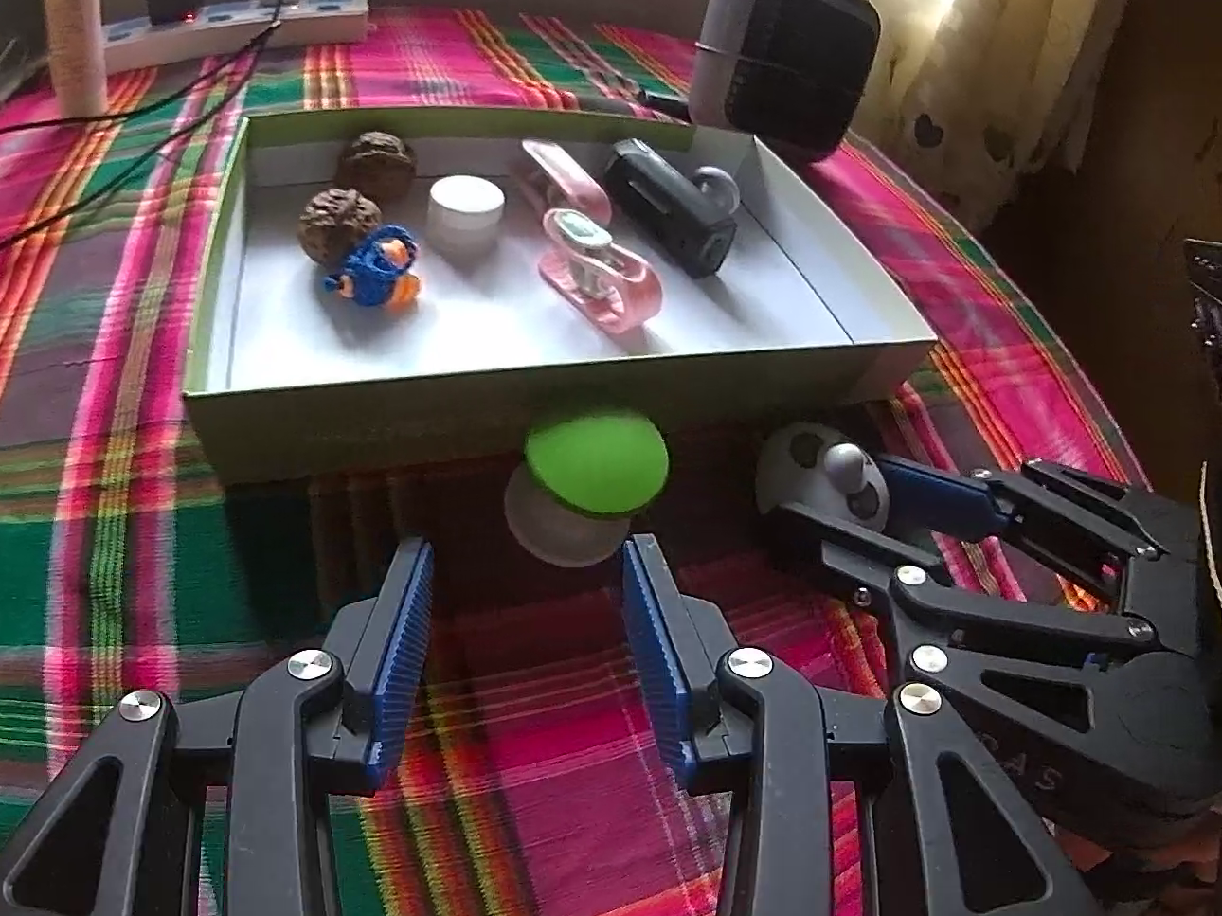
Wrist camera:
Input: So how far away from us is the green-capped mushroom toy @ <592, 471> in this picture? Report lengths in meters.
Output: 0.126
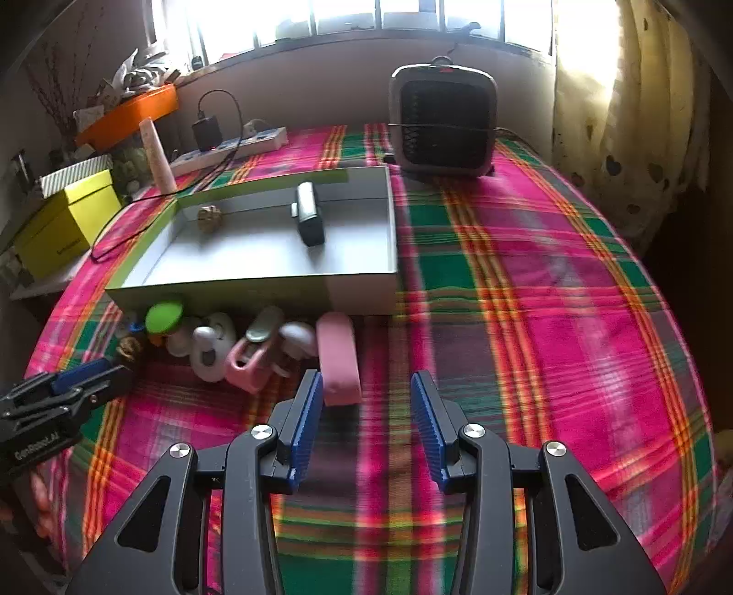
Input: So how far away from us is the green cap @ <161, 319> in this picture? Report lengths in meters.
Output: 0.148
